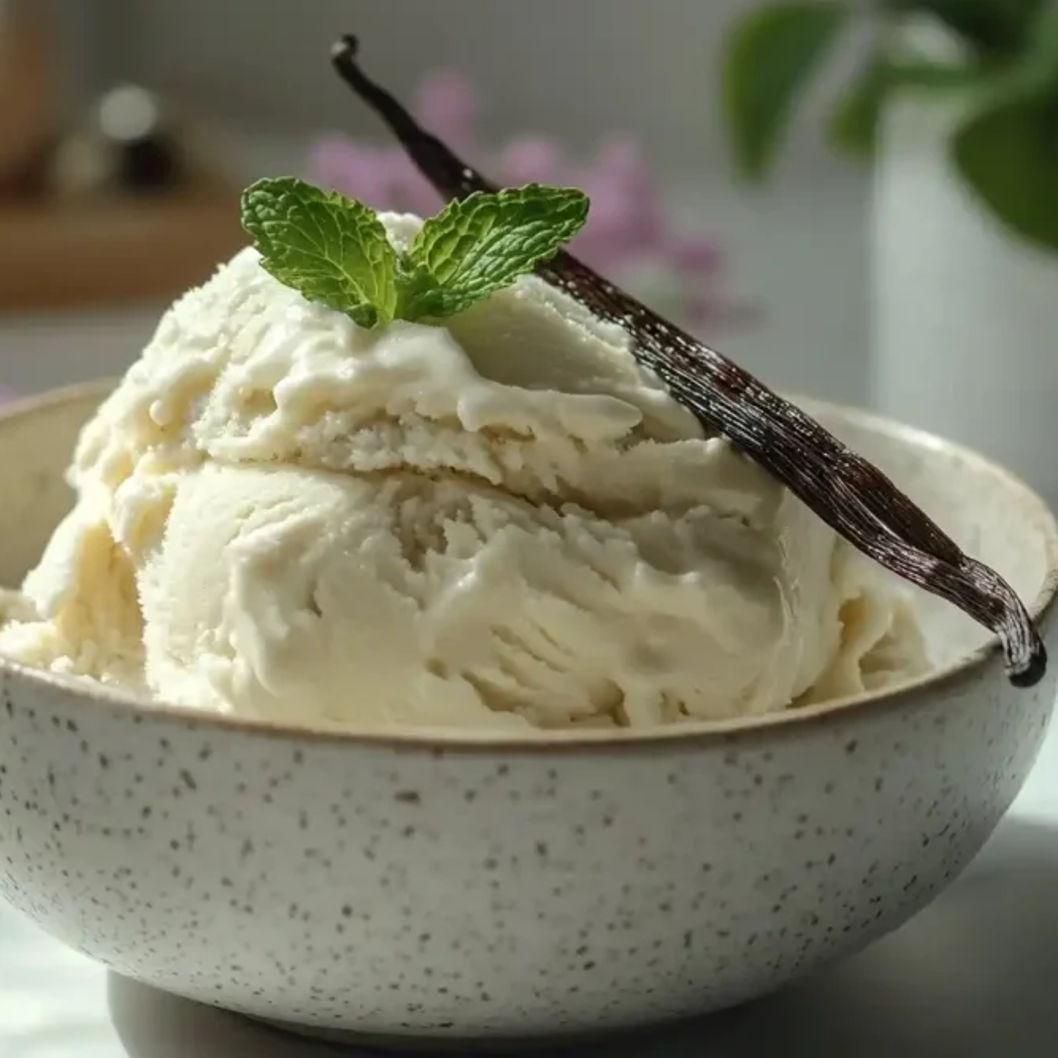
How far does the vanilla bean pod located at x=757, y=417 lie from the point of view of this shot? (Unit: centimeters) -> About 36.6 centimeters.
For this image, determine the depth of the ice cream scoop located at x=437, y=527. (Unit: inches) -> About 14.1 inches.
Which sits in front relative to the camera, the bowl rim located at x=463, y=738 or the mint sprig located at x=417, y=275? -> The bowl rim.
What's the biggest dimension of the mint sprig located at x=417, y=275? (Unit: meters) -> About 0.037 meters.
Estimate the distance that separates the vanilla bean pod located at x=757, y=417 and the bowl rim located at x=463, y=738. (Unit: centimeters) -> About 6.8 centimeters.
